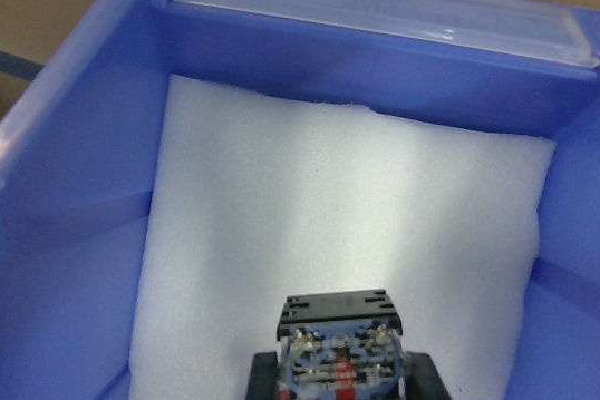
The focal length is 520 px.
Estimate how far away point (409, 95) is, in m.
0.219
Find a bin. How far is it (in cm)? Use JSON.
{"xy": [52, 196], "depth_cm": 15.1}
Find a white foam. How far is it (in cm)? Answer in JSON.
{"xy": [283, 197], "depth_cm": 23.2}
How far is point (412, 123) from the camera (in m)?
0.229
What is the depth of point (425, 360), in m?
0.151
